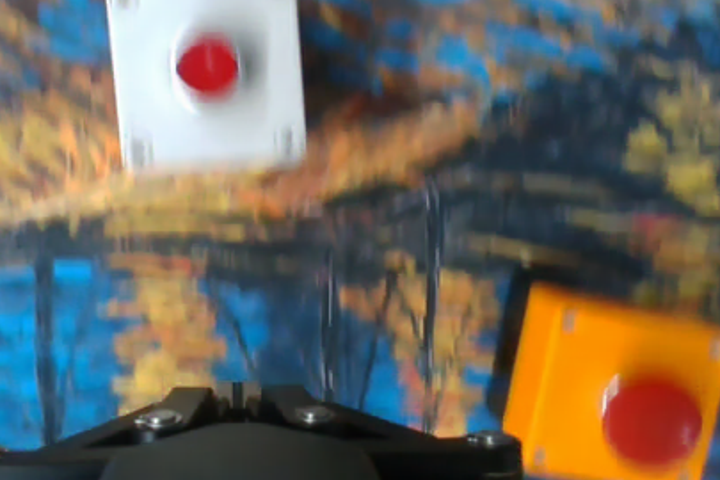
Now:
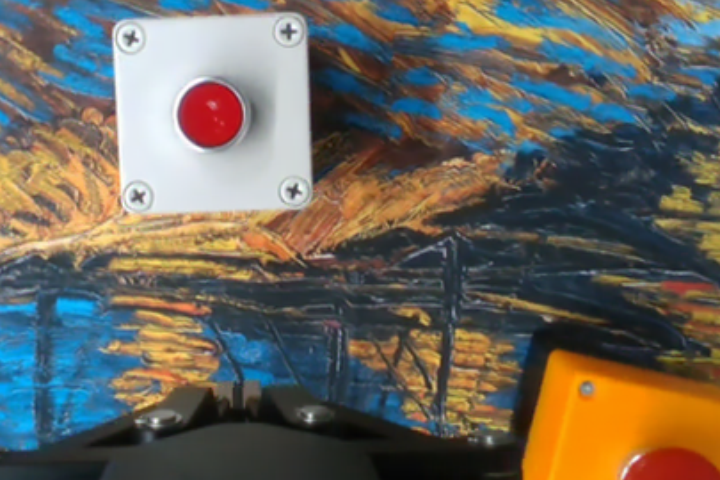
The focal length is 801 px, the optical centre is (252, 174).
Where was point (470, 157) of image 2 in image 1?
[448, 106]
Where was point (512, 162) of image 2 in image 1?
[489, 109]
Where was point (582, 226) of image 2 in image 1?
[555, 169]
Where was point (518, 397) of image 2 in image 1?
[500, 337]
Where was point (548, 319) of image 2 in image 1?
[526, 260]
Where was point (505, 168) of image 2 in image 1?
[482, 115]
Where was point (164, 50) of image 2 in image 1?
[158, 3]
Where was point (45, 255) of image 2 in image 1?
[40, 221]
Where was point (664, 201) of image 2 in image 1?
[631, 141]
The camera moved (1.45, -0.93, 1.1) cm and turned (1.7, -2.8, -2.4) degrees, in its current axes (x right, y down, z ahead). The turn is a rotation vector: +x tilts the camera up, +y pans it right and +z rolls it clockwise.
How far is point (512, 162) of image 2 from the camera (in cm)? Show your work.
Same point in image 1: (489, 109)
Lens distortion: small
With the camera's turn undone = (489, 109) rotated by (-1.7, 2.8, 2.4) degrees = (534, 143)
Shift in x = 534 - 512 = 22 px
Pixels from centre = 534 - 252 = 282 px
Depth = (focal length * move right - pixels from centre * move ahead) / shift = (801 * 1.45 - 282 * 1.1) / 22 = (1161.45 - 310.2) / 22 = 851.25 / 22 = 38.7 cm
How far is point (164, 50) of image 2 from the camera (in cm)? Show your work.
Same point in image 1: (158, 3)
Lens distortion: small
With the camera's turn undone = (158, 3) rotated by (-1.7, 2.8, 2.4) degrees = (205, 25)
Shift in x = 205 - 164 = 41 px
Pixels from centre = 205 - 252 = -47 px
Depth = (focal length * move right - pixels from centre * move ahead) / shift = (801 * 1.45 - (-47) * 1.1) / 41 = (1161.45 - (-51.7)) / 41 = 1213.15 / 41 = 29.6 cm
